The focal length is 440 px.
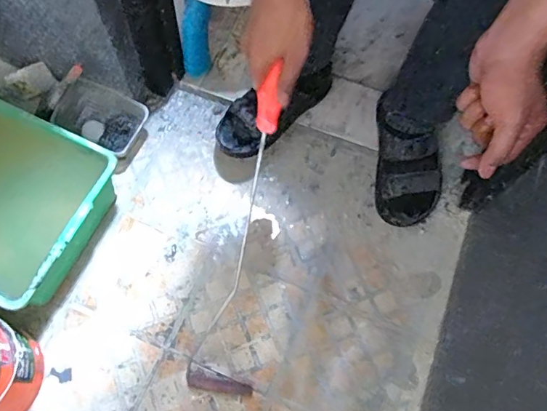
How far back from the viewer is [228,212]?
0.860 metres

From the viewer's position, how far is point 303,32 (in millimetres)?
517

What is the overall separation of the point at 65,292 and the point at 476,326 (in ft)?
2.261

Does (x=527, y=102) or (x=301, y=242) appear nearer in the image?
(x=527, y=102)

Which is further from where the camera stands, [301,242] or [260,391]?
[301,242]

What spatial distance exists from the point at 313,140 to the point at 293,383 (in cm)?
48.3

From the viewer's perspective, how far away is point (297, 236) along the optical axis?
2.809ft

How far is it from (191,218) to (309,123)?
0.313 m

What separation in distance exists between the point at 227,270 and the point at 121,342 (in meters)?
0.229

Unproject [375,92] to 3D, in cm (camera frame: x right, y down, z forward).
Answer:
(20.8, -22.9, 94.8)

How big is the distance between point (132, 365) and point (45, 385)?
0.151 m

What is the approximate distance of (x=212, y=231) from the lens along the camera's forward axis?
33.23 inches

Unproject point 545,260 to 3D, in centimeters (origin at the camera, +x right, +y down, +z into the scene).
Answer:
(33.6, 7.0, 56.8)

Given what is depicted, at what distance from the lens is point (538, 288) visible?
0.550 meters

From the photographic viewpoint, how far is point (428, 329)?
31.17 inches

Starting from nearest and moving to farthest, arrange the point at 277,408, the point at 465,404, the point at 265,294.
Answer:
the point at 465,404
the point at 277,408
the point at 265,294

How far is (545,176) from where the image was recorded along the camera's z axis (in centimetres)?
64.9

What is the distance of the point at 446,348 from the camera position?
712mm

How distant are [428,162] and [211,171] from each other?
417 millimetres

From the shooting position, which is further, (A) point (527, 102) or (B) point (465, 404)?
(B) point (465, 404)

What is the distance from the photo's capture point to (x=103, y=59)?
31.67 inches

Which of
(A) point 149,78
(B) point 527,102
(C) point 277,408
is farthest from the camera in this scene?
(A) point 149,78

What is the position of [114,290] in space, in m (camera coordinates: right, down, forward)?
(-0.297, 0.158, 0.789)
